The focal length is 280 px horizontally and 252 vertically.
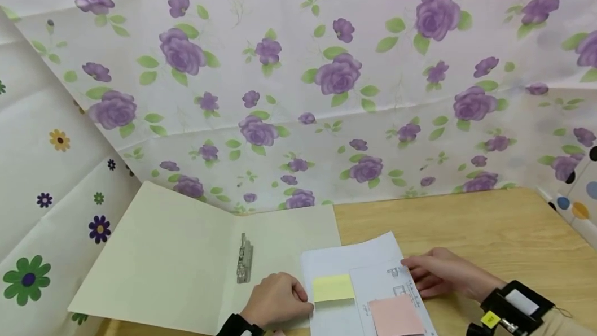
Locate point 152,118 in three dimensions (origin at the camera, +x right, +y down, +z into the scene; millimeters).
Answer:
(-306, -116, 583)

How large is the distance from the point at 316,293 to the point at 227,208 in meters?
0.346

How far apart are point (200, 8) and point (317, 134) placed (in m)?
0.329

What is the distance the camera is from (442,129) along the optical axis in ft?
1.969

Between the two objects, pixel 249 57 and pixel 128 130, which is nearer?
pixel 249 57

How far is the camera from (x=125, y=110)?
1.808ft

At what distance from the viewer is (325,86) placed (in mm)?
534

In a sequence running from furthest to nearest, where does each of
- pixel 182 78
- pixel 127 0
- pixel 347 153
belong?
pixel 347 153, pixel 182 78, pixel 127 0

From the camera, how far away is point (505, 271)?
53.3 cm

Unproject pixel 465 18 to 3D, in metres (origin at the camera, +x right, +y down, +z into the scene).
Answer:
(0.284, -0.282, 0.475)

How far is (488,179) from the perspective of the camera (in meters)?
0.693

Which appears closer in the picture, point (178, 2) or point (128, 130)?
point (178, 2)

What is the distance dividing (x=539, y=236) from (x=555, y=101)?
311 mm

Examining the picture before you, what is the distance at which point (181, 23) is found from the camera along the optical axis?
483mm

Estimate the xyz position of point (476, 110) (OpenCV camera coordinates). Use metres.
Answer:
(0.373, -0.134, 0.584)

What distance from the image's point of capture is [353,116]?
57.8cm

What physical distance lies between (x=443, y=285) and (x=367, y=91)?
42.3 centimetres

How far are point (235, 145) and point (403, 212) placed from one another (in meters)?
0.450

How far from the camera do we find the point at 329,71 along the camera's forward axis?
517 mm

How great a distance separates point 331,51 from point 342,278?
1.595 feet

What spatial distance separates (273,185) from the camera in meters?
0.708

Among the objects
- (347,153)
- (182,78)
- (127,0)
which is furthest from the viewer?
(347,153)

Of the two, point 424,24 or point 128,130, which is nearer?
point 424,24
